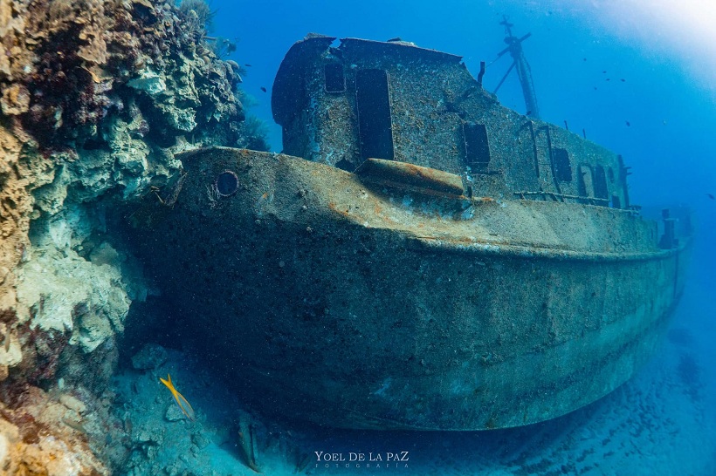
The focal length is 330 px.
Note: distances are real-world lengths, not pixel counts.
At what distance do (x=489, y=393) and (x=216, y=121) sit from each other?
21.0ft

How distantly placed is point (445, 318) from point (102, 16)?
15.7ft

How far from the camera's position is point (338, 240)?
12.9 ft

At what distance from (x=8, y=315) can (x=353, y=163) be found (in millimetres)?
5217

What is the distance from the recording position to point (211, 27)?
27.3ft

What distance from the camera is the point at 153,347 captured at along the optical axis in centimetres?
471

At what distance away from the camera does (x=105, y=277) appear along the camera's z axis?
3771mm

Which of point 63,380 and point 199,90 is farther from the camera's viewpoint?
point 199,90

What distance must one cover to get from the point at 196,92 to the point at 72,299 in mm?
3484

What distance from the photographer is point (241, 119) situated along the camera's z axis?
6.66 m

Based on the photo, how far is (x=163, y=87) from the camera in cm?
399

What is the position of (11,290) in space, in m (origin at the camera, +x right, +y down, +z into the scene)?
(-2.48, 0.38, 2.37)

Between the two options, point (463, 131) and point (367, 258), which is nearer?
point (367, 258)

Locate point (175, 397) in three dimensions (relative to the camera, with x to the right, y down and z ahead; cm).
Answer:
(-246, 215, 445)

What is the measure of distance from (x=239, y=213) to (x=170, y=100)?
2.01 meters

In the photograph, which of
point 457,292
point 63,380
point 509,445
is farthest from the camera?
point 509,445

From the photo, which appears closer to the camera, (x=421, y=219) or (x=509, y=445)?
(x=421, y=219)

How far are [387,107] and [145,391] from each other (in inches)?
242

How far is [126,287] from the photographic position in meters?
4.20

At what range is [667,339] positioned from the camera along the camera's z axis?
62.0 feet

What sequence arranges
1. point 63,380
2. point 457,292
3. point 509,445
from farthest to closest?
point 509,445 > point 457,292 > point 63,380

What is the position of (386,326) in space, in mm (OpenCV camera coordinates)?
(362, 1131, 4230)

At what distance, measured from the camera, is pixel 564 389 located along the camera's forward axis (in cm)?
602
